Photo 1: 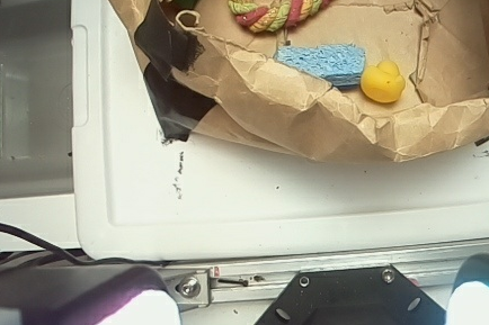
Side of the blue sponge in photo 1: right.
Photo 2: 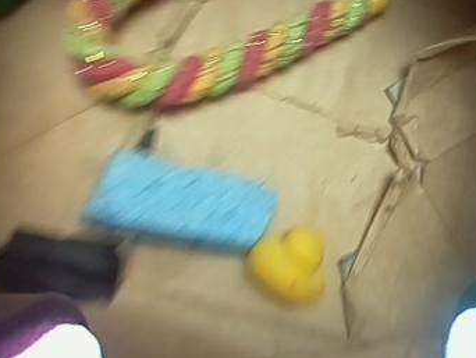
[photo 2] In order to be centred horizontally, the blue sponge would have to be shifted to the right.
